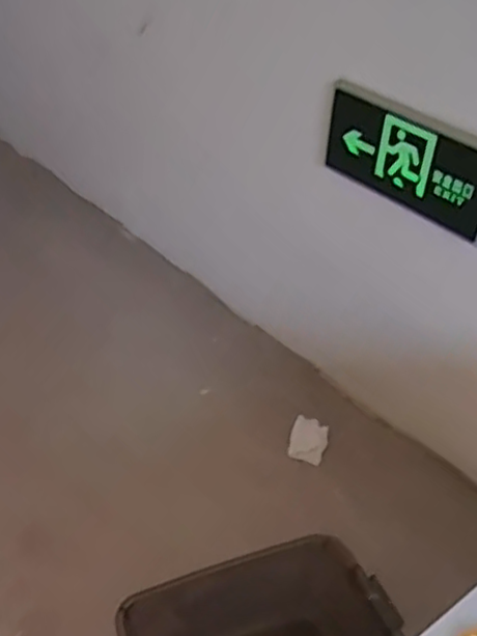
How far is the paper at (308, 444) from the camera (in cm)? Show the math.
Opposite edges: (315, 419), (301, 462)
Actual size ≈ 9.3 cm
Apparent size = √((315 - 301)² + (462 - 419)²) = 45 px
Focal length ≈ 700 px
Depth = focal length · actual size / apparent size = 700 · 9.3 / 45 = 144.7 cm
